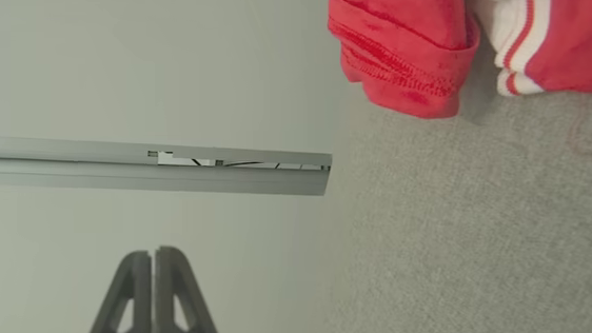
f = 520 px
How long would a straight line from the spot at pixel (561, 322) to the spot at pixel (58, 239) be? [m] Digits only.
0.678
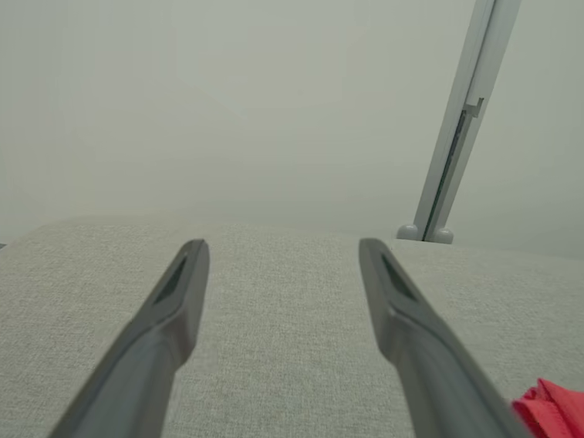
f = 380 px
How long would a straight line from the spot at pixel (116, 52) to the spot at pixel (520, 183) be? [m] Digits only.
0.801
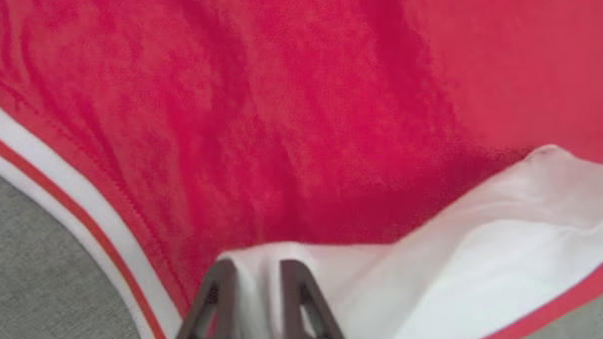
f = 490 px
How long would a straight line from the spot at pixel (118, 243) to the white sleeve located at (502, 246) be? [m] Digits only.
0.115
